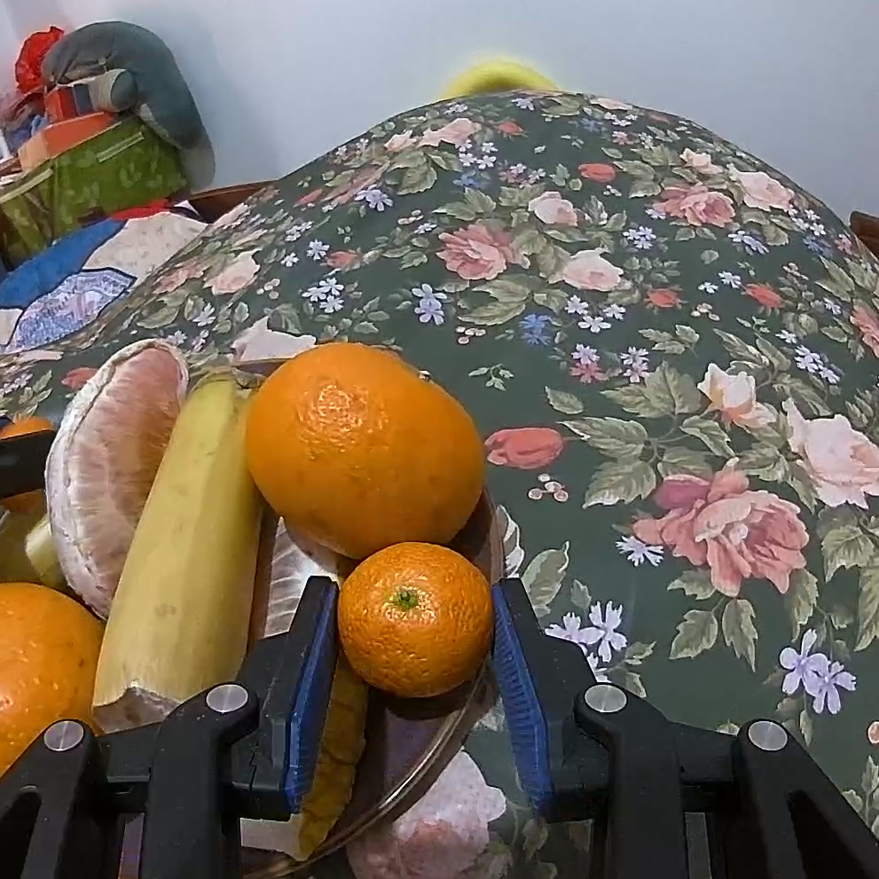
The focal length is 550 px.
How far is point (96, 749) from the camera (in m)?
0.061
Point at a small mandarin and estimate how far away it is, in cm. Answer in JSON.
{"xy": [414, 618], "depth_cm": 10.7}
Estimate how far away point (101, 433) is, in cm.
14.8
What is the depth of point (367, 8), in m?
0.979
